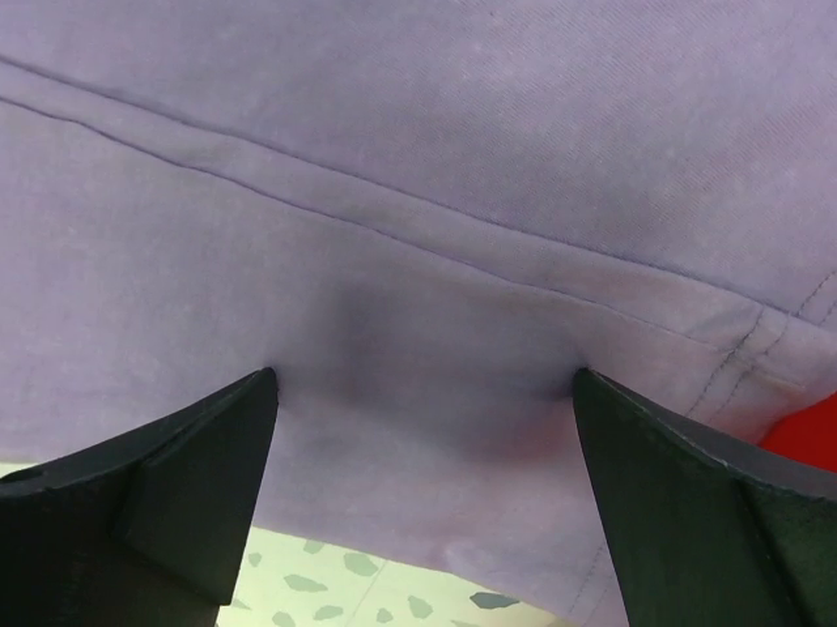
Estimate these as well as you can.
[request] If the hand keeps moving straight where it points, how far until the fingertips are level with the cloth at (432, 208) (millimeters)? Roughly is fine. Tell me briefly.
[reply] Approx. 21 millimeters.
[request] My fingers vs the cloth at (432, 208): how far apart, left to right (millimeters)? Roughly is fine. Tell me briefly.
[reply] That's 2 millimeters to the right.
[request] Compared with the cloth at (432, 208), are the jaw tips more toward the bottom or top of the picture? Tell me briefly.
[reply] The jaw tips are closer to the bottom edge than the cloth at (432, 208).
